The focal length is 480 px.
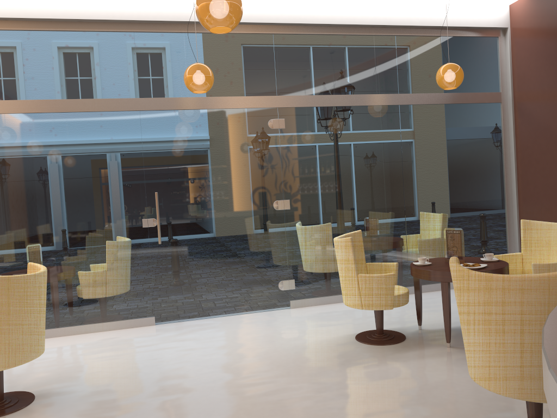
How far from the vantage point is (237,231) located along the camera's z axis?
5.85 meters

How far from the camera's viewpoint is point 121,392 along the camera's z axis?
3.72 metres

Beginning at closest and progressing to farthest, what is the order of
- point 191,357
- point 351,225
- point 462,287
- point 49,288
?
point 462,287 < point 191,357 < point 49,288 < point 351,225

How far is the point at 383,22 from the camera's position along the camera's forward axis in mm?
6147

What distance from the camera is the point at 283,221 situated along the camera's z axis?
19.6 ft

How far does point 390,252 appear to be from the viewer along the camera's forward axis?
6324 millimetres

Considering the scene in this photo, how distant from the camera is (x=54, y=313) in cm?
539

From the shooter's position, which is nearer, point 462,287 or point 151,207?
point 462,287

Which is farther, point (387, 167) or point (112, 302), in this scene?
point (387, 167)

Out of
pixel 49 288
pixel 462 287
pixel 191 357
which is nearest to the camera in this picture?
pixel 462 287

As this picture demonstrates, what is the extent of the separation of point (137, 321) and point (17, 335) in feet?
7.36

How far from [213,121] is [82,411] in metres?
3.47

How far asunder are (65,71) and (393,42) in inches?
159

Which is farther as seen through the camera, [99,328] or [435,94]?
[435,94]

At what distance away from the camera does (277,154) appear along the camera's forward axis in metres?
5.95

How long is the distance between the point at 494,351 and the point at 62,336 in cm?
465

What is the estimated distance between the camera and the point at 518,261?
4979 mm

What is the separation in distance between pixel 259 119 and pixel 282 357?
2.91 m

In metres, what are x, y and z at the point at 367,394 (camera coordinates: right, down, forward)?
(0.63, 1.31, 3.40)

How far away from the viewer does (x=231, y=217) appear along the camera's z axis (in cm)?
583

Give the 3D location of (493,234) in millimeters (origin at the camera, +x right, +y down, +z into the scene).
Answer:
(2980, 358, 6681)

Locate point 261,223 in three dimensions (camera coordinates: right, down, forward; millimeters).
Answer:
(-204, 184, 5920)

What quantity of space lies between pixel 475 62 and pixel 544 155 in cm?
155
